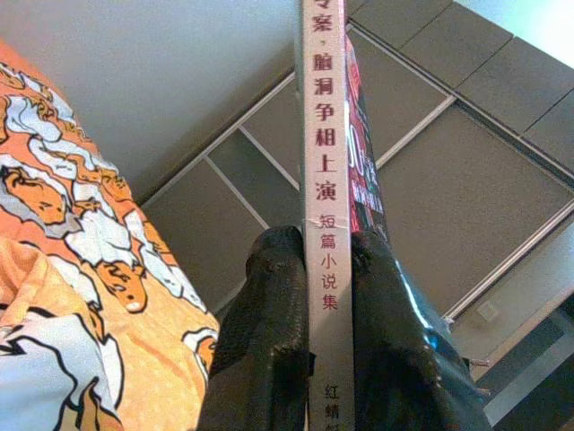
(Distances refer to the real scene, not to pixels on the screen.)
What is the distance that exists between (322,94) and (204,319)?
771 mm

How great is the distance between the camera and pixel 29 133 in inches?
29.20

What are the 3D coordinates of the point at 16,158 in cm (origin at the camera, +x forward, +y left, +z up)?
(64.1, 48.6, 11.0)

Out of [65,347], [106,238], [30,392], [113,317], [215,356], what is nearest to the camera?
[215,356]

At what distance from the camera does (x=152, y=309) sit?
25.00 inches

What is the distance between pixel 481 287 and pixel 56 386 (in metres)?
1.235

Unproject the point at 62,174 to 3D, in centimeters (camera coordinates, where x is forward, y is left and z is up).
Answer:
(72.2, 45.6, 9.2)

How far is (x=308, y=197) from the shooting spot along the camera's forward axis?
75mm

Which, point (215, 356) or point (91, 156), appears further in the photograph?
point (91, 156)

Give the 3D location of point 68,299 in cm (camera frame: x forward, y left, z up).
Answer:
(39.2, 24.0, -8.4)

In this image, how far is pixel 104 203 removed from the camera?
0.806m

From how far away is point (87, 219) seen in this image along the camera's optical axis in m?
0.676

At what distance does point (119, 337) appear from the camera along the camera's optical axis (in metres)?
0.501

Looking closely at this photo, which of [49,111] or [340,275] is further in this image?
[49,111]

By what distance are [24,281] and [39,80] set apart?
0.889 meters

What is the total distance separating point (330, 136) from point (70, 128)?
1.050 meters

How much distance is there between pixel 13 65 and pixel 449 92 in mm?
1410

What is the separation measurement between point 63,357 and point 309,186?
0.346 metres

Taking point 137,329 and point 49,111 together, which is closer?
point 137,329

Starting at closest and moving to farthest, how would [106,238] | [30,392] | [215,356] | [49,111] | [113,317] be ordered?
[215,356]
[30,392]
[113,317]
[106,238]
[49,111]

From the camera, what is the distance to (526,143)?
127.9 centimetres

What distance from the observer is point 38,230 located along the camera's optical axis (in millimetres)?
533

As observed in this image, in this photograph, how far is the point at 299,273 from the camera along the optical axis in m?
0.071
